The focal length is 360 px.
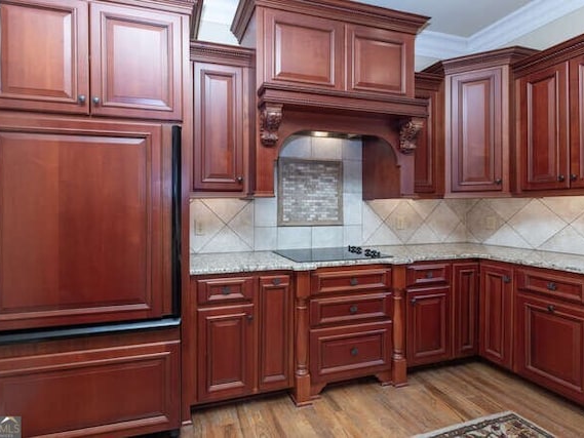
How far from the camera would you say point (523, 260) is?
2.50 m

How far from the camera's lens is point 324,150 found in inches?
117

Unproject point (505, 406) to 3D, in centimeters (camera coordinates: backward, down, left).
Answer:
(-230, 118, -134)

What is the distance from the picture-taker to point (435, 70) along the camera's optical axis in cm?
297

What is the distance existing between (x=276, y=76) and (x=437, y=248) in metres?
1.93

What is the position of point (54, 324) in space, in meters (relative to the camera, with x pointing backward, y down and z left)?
(-1.67, 0.50, 1.11)

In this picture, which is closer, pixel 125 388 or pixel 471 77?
pixel 125 388

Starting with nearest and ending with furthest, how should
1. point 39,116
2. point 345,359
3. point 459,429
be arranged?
point 39,116
point 459,429
point 345,359

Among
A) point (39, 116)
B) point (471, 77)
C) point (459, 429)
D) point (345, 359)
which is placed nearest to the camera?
point (39, 116)

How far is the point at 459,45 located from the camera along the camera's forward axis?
11.4 feet

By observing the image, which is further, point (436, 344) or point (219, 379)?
point (436, 344)

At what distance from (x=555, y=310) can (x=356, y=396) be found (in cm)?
138

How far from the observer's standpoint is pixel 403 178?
2.70 metres

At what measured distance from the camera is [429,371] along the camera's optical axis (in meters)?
2.78

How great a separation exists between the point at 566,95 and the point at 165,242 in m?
2.69

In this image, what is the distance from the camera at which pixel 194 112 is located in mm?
2235

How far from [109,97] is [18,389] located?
1.42 m

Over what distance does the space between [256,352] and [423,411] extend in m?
1.09

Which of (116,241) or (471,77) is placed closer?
(116,241)

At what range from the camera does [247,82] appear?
2.34m

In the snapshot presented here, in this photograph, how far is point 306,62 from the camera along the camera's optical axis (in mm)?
2317

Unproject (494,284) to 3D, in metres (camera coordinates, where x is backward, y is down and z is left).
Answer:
(-2.71, 0.49, -1.50)

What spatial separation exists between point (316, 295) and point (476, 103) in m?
1.97
